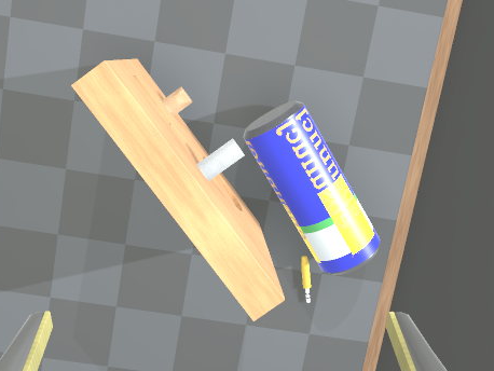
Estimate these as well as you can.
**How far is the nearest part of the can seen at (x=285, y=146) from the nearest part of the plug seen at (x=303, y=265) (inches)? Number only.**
0.5

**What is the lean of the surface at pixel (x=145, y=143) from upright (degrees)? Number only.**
90

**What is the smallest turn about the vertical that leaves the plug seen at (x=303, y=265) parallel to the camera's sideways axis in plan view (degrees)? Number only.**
84

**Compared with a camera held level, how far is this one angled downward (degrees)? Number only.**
76

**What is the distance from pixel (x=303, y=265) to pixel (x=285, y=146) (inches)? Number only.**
4.8

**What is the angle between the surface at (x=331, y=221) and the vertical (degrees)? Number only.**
87

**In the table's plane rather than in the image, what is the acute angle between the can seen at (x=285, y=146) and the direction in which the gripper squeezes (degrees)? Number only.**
59

